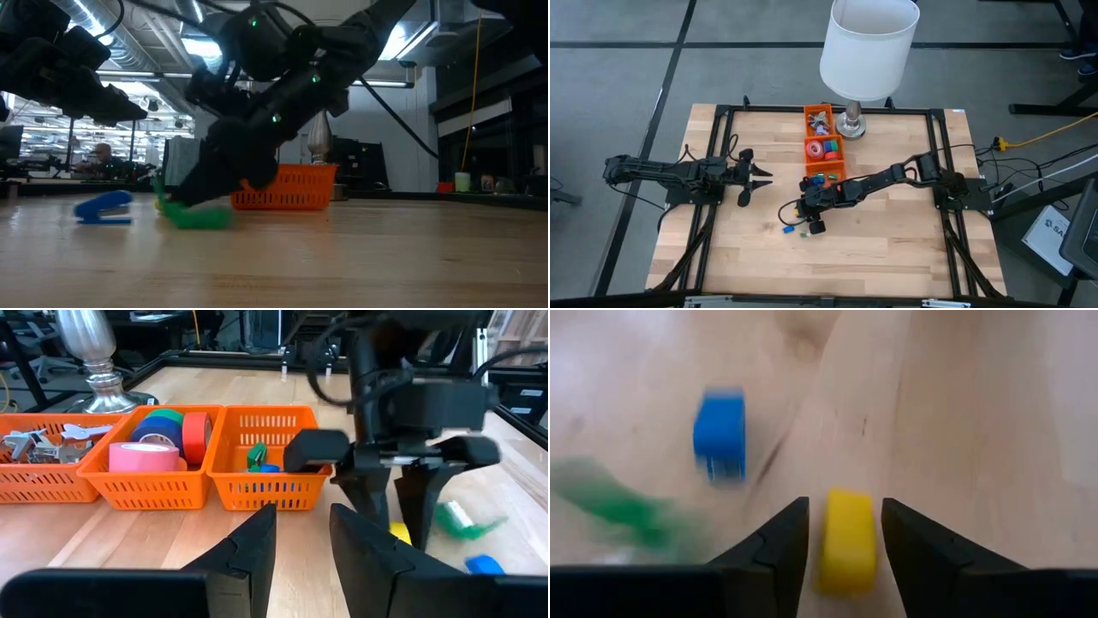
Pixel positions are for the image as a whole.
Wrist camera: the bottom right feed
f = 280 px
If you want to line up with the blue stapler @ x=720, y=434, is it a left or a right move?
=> left
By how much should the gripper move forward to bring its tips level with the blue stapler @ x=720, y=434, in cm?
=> 1 cm
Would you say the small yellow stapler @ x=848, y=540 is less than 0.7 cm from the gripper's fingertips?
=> no
